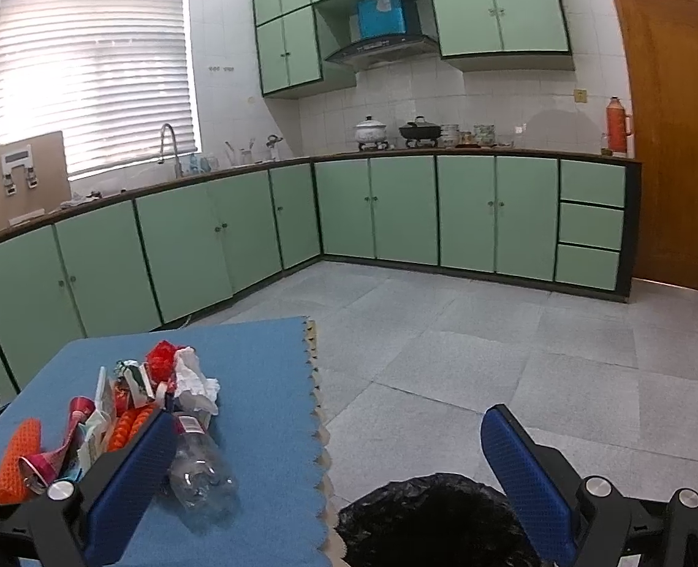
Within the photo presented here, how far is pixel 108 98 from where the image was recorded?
69.98 inches

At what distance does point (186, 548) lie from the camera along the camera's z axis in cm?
25.1

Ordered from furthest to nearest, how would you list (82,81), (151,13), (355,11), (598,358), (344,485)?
1. (355,11)
2. (151,13)
3. (82,81)
4. (598,358)
5. (344,485)

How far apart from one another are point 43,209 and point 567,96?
120.63 inches

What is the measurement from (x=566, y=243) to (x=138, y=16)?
3.018 meters

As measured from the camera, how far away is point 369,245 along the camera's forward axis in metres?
2.571

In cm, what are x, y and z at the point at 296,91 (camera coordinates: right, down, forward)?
(-40.6, -157.1, 278.0)

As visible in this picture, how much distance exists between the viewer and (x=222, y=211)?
2.025m

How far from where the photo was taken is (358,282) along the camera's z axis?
234.8 centimetres

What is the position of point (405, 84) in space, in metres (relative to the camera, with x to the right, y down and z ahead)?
(0.437, -1.501, 2.542)

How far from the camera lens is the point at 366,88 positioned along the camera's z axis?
2728 mm

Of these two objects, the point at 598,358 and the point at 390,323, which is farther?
the point at 390,323

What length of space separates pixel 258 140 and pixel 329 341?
76.20 inches

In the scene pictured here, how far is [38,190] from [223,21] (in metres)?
1.964

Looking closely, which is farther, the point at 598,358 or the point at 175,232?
the point at 175,232

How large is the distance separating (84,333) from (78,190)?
89.5cm

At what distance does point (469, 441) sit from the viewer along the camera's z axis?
0.997 m

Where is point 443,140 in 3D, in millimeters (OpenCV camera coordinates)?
(595, -893, 2181)

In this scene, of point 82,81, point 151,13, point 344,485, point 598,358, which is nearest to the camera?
point 344,485

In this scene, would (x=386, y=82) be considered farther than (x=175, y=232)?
Yes

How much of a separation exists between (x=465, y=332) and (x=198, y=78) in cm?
243.0

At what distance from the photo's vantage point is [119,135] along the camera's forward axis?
1.897 meters

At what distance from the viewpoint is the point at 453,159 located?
2029 millimetres
